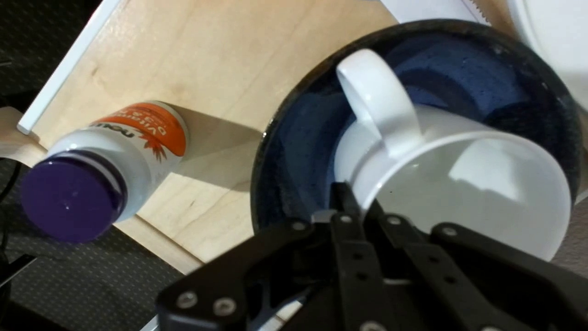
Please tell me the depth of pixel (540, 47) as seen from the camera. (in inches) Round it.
7 inches.
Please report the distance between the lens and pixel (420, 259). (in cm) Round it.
10 centimeters.
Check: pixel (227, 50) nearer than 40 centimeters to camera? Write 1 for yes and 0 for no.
1
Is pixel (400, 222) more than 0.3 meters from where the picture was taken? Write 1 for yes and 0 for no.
0
